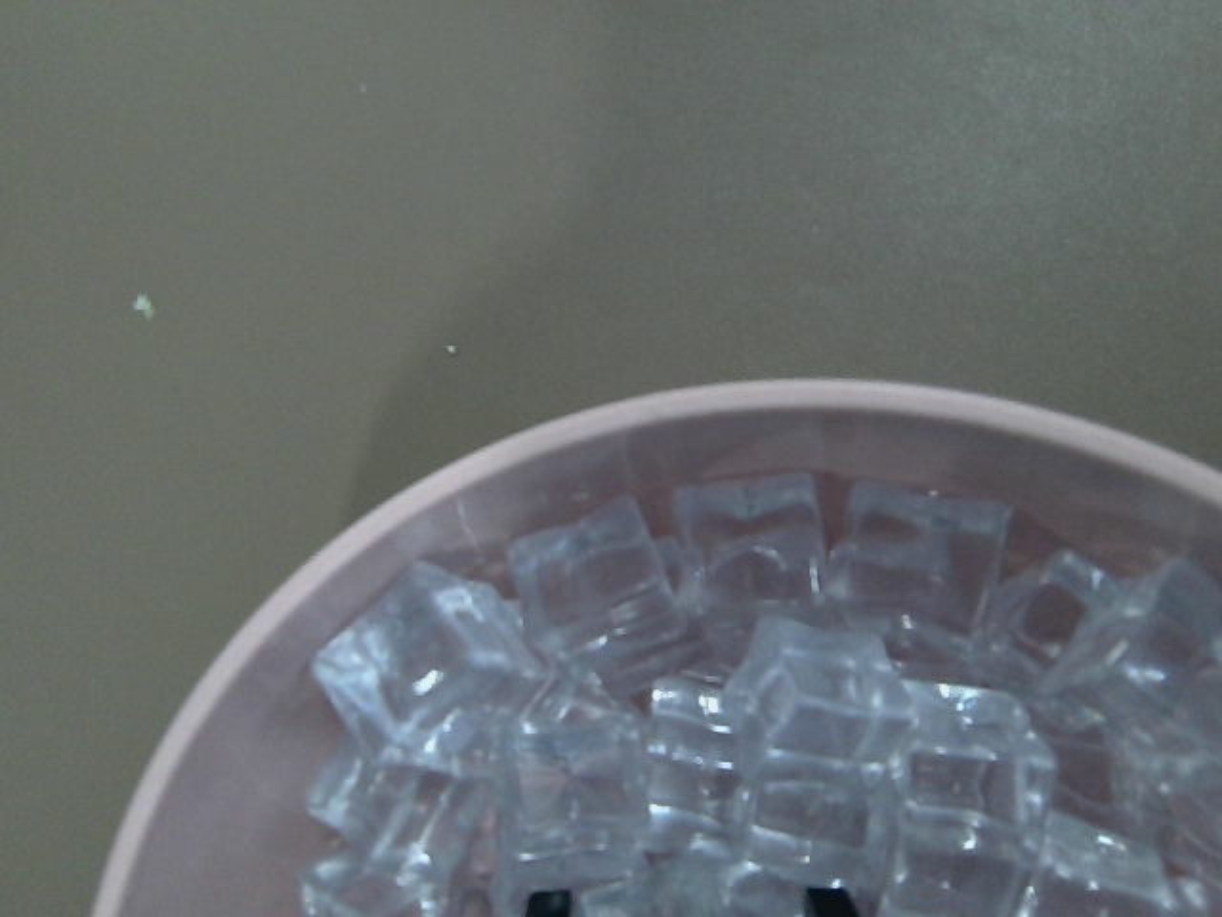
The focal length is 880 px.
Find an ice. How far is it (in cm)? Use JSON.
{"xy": [434, 667], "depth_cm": 17.1}
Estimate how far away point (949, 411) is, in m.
0.20
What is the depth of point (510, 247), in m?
0.21
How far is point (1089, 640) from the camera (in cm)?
14.9
